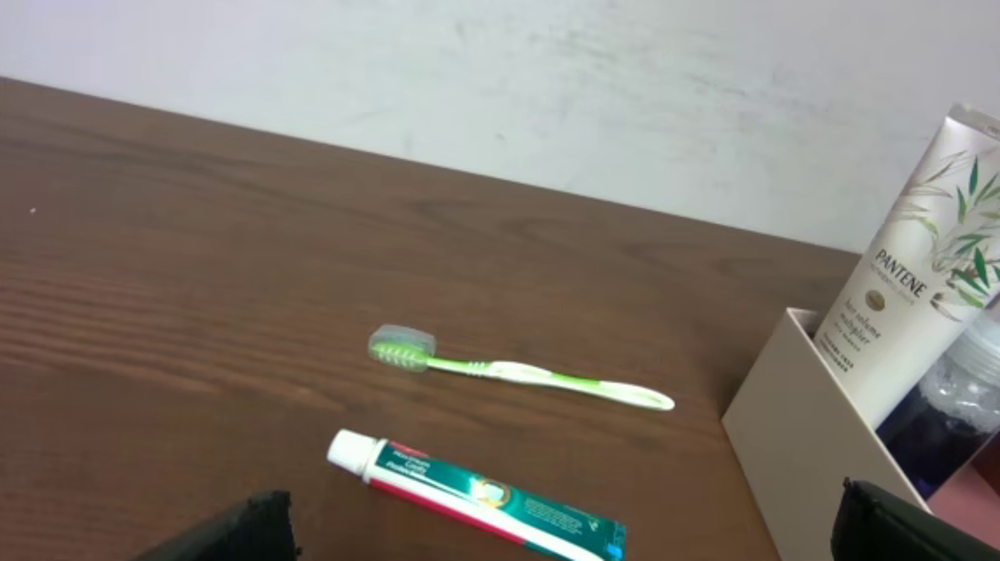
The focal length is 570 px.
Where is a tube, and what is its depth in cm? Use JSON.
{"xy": [997, 189], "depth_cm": 21.9}
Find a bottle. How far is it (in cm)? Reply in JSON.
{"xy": [965, 395], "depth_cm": 25.6}
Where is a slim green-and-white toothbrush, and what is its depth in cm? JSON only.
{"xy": [402, 346], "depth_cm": 33.3}
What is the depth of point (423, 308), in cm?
38.7
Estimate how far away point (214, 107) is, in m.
0.533
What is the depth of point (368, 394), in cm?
31.4
